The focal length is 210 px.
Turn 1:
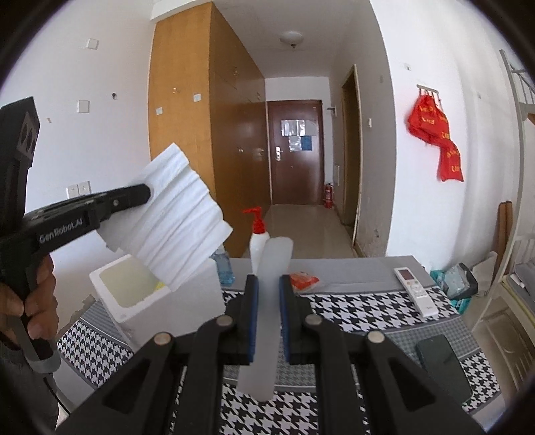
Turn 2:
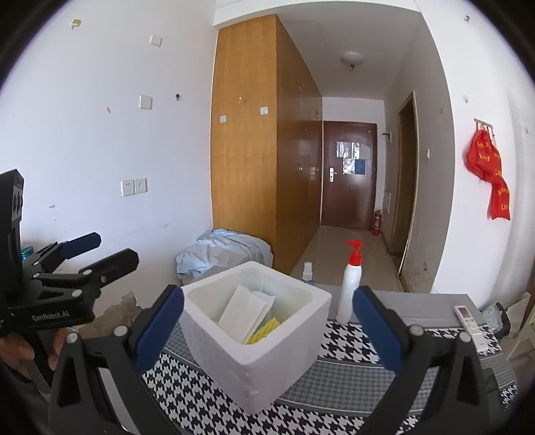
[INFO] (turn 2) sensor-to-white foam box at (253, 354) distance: 181 mm
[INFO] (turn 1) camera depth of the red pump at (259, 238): 428 mm
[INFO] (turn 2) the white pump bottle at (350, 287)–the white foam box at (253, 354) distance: 287 mm
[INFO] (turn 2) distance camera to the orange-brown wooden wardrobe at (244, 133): 1463 mm
